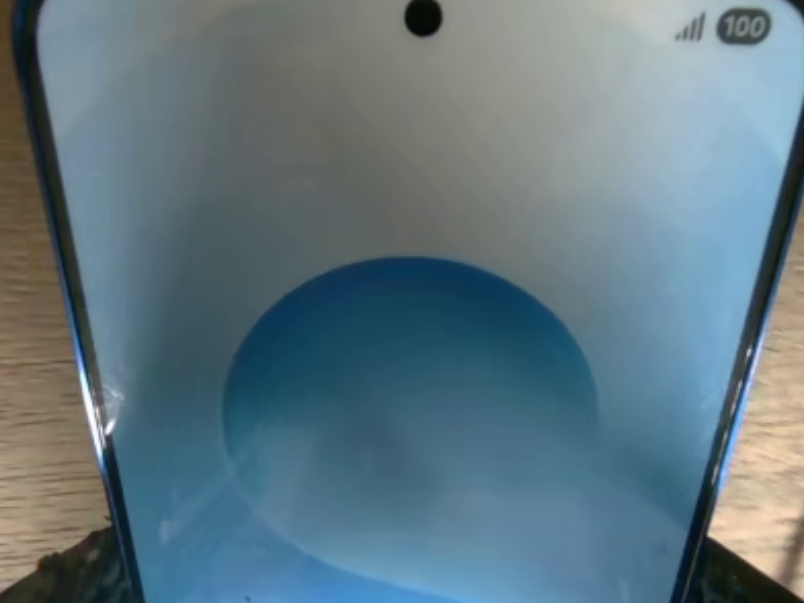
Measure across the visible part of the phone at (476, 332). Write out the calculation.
Actual span ≈ 7.2 cm
Edge pixels: (74, 332), (761, 332)
Span in pixels = 761 - 74 = 687 px
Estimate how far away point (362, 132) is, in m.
0.06
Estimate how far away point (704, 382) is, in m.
0.07
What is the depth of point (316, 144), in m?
0.06
